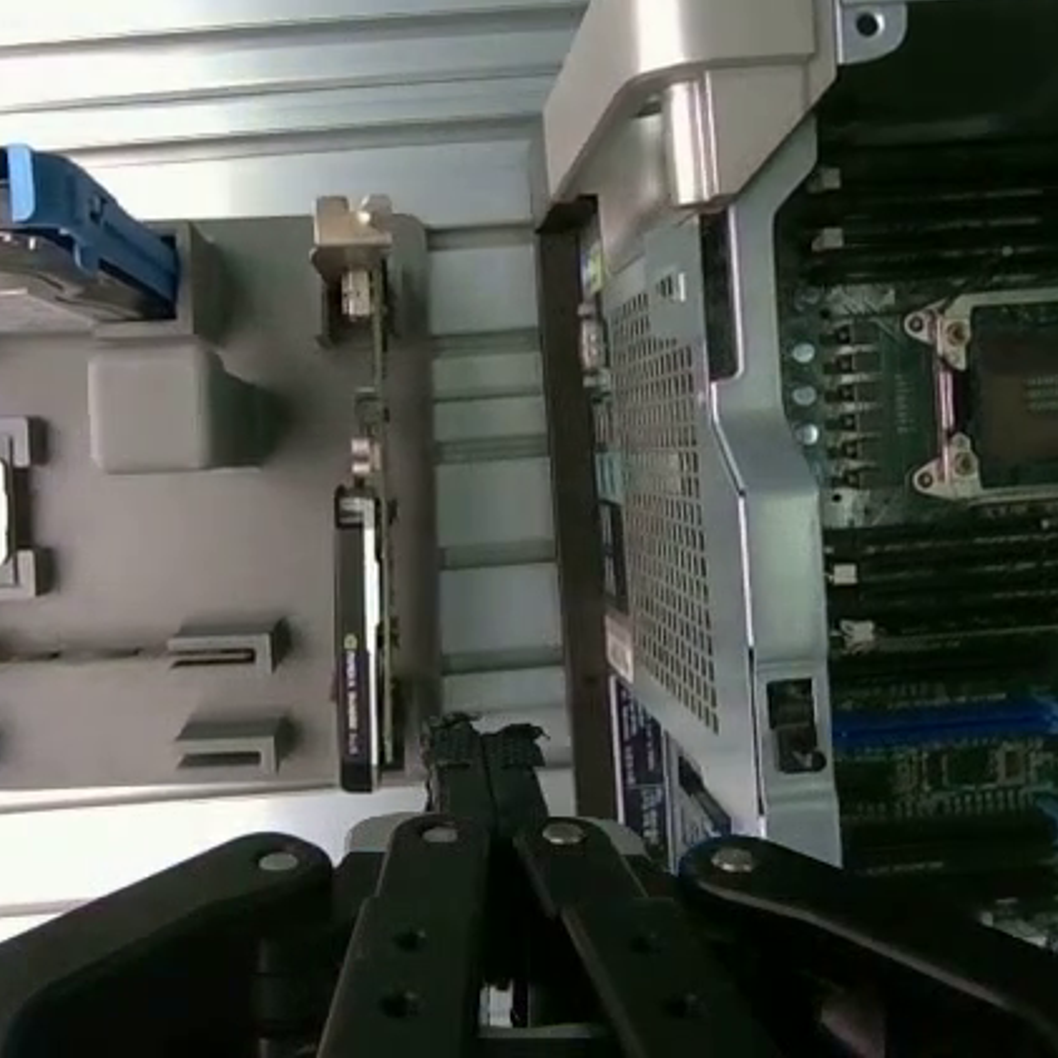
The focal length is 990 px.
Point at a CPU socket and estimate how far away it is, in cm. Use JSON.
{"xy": [1051, 390], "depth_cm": 35.4}
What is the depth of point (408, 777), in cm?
33.1
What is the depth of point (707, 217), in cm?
21.9
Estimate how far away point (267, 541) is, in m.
0.366
